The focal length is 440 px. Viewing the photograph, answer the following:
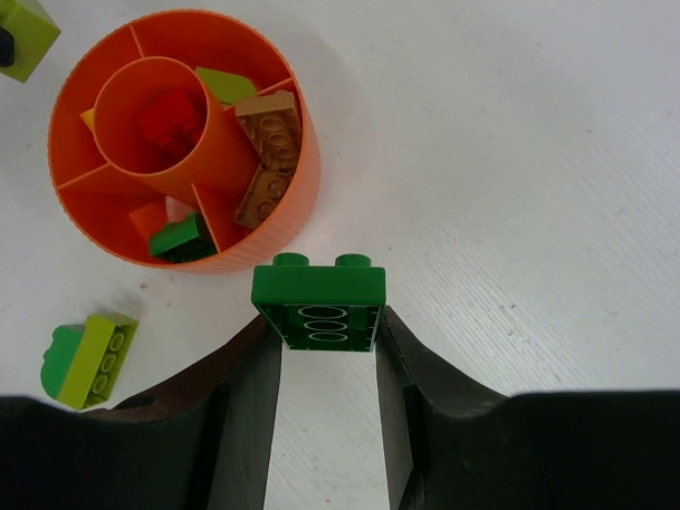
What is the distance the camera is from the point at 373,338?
0.481 ft

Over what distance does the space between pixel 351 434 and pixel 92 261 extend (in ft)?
0.775

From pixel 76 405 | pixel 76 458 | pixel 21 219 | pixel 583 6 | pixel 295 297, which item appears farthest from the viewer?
pixel 21 219

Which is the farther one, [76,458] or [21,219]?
[21,219]

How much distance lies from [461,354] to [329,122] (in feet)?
0.642

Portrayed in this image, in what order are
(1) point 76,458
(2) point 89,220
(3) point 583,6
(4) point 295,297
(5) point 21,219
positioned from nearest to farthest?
(1) point 76,458
(4) point 295,297
(2) point 89,220
(3) point 583,6
(5) point 21,219

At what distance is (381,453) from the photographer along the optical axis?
0.305 metres

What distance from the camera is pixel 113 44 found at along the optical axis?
258mm

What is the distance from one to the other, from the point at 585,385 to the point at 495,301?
0.082 meters

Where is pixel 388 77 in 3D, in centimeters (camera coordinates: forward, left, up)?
(33.4, -3.6, 13.4)

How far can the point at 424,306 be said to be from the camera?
31.3 centimetres

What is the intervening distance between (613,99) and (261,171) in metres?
0.258

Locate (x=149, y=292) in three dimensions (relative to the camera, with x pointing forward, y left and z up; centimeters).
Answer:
(33.5, 14.5, -2.9)

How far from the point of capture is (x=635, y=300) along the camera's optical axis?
299mm

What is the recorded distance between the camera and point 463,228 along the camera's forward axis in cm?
31.6

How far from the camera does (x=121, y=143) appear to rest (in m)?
0.237

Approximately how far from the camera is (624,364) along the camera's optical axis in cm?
29.5

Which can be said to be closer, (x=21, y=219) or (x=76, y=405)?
(x=76, y=405)

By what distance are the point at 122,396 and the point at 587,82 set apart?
0.416 meters

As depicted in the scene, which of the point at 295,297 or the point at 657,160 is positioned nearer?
the point at 295,297

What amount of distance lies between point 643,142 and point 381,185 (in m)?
0.190

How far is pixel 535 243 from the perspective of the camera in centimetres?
31.0

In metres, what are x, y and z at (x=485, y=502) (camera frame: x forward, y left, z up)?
(0.045, -0.015, -0.026)
